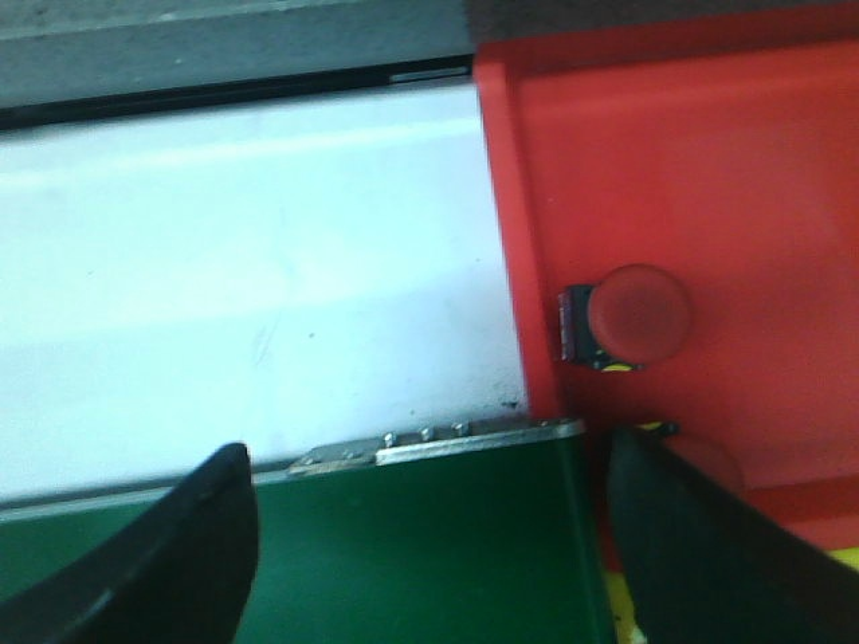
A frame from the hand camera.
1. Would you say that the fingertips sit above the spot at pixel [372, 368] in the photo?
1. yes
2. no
2
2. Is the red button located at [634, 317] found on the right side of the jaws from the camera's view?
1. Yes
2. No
1
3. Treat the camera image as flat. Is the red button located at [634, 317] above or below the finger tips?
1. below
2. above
2
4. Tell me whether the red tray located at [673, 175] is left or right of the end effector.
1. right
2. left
1
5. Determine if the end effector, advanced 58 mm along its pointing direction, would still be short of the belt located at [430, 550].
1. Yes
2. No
1
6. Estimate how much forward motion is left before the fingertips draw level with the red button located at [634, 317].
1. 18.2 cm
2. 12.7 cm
2
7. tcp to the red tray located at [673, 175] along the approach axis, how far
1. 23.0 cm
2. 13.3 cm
1
